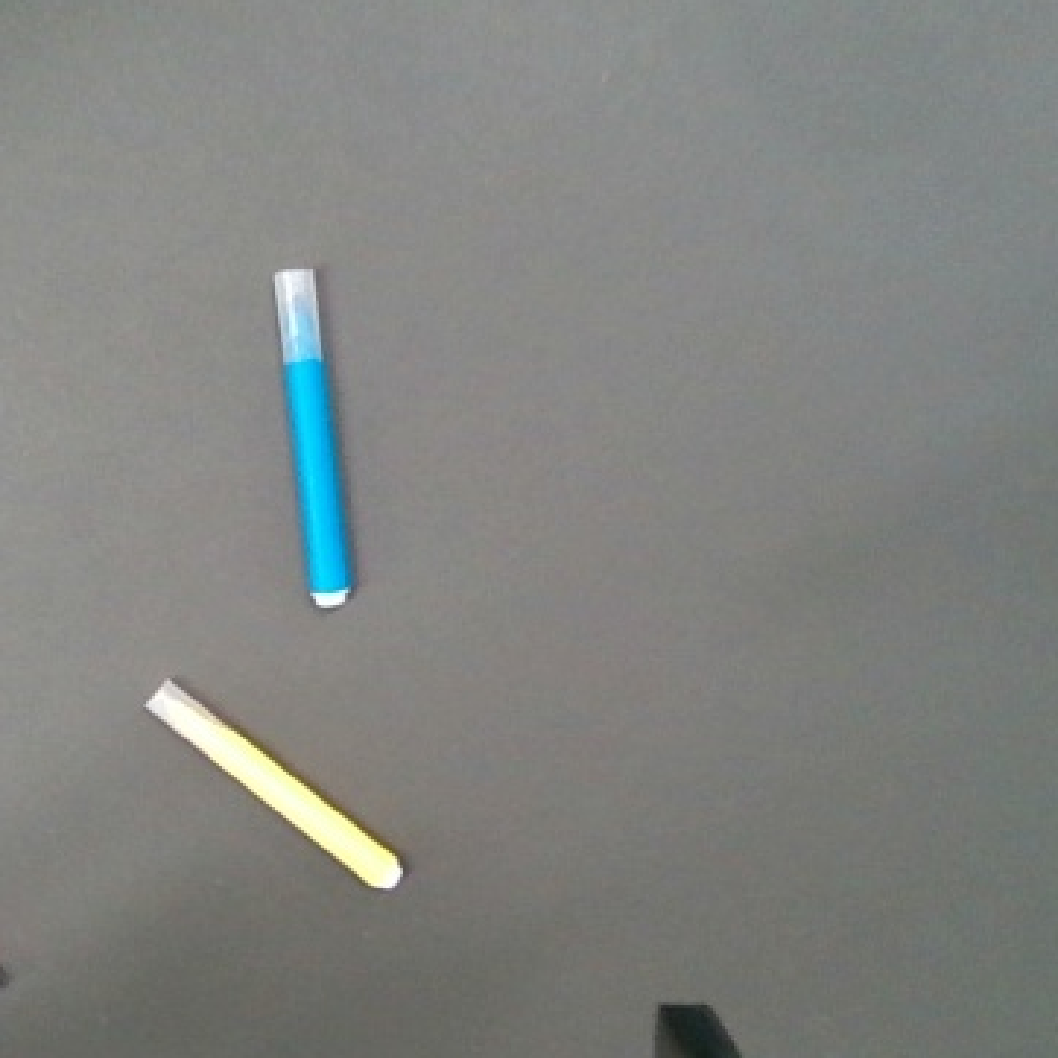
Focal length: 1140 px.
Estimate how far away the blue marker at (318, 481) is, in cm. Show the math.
True size ≈ 13.2 cm
Edge pixels: (293, 269), (333, 606)
Apparent size = sqrt((333 - 293)^2 + (606 - 269)^2) = 339 px
Depth = focal length * true size / apparent size = 1140 * 13.2 / 339 = 44.4 cm
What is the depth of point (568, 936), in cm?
50.7
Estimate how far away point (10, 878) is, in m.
0.510
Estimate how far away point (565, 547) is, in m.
0.463
